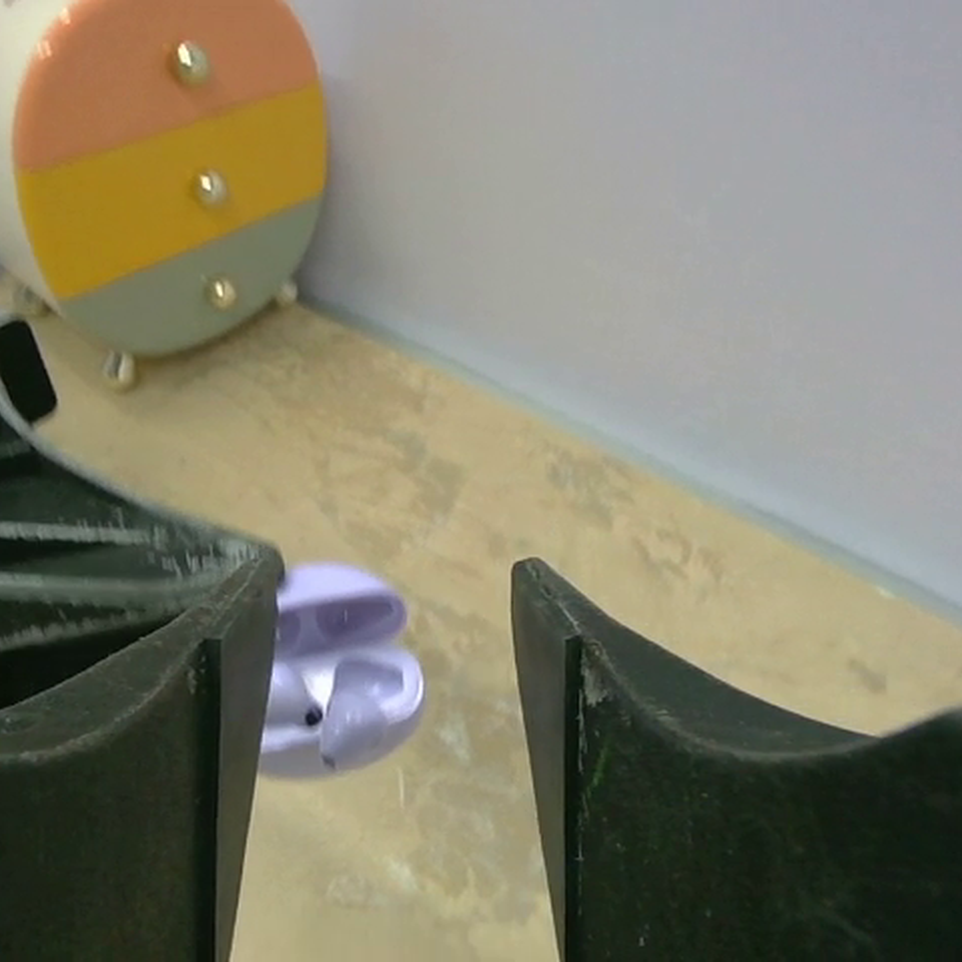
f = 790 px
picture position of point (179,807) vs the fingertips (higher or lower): Lower
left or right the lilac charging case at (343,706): Left
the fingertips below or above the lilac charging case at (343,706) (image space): Above
